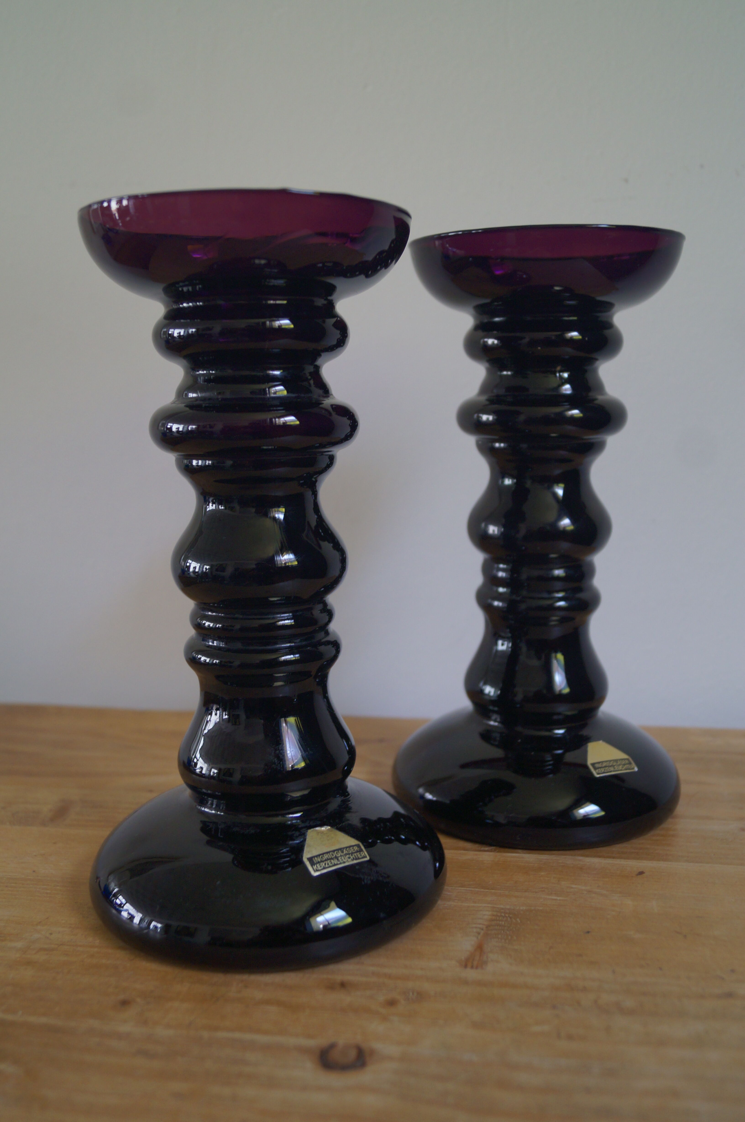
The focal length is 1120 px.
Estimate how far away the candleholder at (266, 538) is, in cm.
37.5
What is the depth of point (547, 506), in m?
0.398
